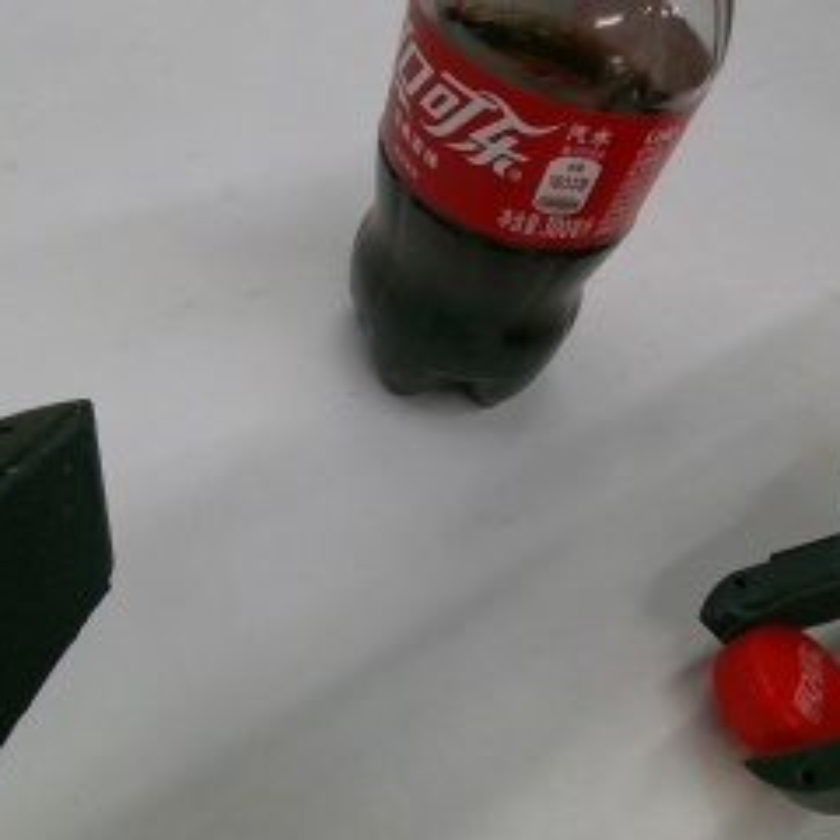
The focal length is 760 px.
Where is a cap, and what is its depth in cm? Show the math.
Location: (785, 691)
Endpoints: (770, 626), (797, 745)
Span in pixels = sqrt((797 - 770)^2 + (745 - 626)^2) = 122 px
Actual span ≈ 2.5 cm
Depth = focal length * actual span / span in pixels = 760 * 2.5 / 122 = 15.6 cm
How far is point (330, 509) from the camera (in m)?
0.186
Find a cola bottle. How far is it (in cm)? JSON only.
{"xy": [523, 173], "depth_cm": 14.9}
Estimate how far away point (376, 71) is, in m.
0.292
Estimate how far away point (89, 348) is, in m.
0.195
